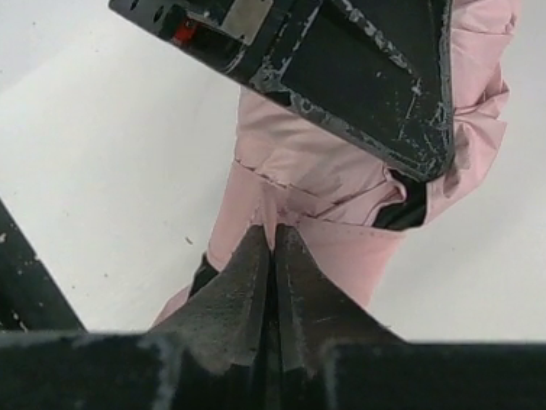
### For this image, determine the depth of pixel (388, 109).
around 14.6 cm

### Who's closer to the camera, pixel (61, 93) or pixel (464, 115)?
pixel (464, 115)

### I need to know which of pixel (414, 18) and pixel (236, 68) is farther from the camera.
pixel (414, 18)

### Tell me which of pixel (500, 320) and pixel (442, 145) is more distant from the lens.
pixel (500, 320)

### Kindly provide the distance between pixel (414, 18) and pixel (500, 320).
around 25.5 cm

